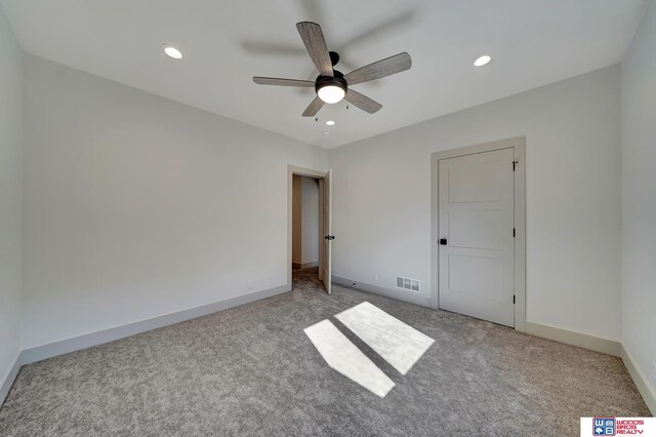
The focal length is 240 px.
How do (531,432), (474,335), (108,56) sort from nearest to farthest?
(531,432)
(108,56)
(474,335)

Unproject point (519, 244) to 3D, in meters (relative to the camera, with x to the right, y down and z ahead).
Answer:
(2.19, 0.30, 2.72)

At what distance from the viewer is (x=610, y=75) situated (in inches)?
89.0

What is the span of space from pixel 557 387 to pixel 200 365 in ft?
9.49

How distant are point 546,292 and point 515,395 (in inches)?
54.6

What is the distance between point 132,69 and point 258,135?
1.66m

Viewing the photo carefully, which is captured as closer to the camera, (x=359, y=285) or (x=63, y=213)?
(x=63, y=213)

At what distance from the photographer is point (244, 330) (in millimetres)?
2727

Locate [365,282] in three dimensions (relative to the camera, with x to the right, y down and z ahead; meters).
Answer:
(0.67, 1.15, 4.26)

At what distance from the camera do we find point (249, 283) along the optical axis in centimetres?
365

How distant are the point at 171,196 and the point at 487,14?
349 centimetres

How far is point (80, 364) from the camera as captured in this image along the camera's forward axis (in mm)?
2092

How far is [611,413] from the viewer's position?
5.16ft

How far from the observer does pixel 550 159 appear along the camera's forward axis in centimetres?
255

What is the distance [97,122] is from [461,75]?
147 inches

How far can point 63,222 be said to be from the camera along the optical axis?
2.26 m

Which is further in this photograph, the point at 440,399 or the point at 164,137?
the point at 164,137

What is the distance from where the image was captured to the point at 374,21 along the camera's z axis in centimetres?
174

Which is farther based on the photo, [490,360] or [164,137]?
[164,137]

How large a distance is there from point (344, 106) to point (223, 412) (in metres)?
3.19

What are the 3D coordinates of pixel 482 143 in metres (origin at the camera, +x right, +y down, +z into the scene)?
(1.96, -0.95, 3.01)

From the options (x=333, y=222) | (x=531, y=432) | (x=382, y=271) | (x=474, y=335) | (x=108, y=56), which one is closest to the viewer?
(x=531, y=432)

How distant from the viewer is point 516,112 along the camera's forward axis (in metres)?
2.76
